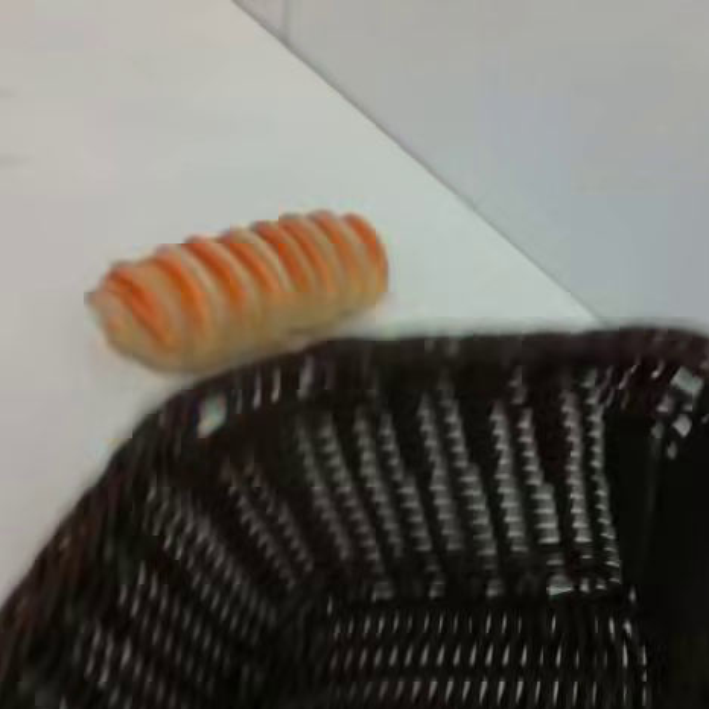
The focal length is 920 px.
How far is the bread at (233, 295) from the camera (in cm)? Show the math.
True size: about 14.1 cm
Edges: (103, 333), (386, 252)
Apparent size = sqrt((386 - 103)^2 + (333 - 252)^2) = 294 px
Distance = focal length * true size / apparent size = 920 * 14.1 / 294 = 44.1 cm
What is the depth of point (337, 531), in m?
0.371
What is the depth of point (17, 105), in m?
0.538
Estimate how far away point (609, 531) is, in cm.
37.7
